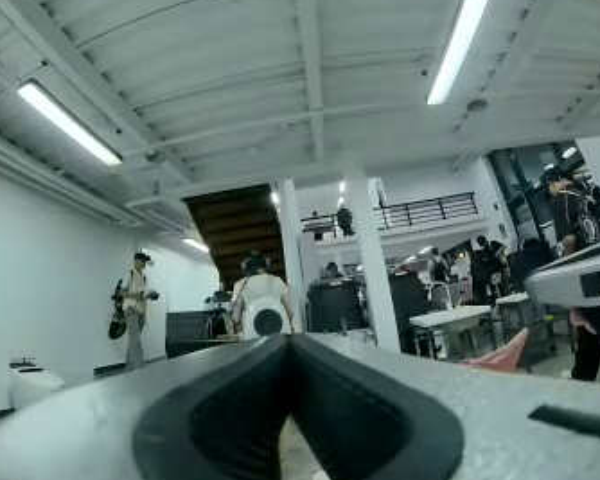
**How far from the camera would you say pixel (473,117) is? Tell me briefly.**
The estimated depth of pixel (473,117) from the camera is 279.4 centimetres.

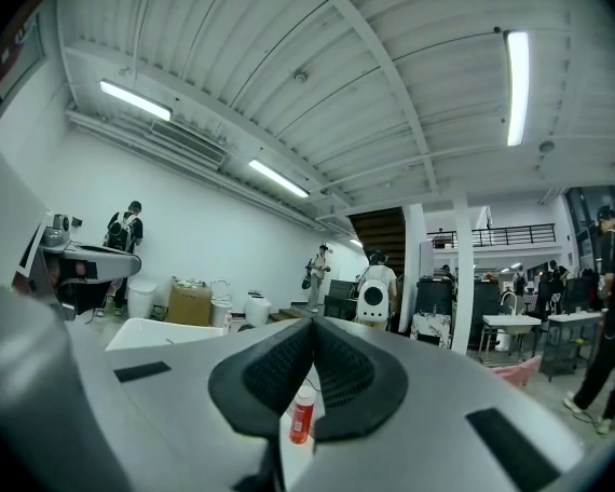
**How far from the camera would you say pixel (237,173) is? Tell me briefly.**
The estimated depth of pixel (237,173) from the camera is 304.2 centimetres.

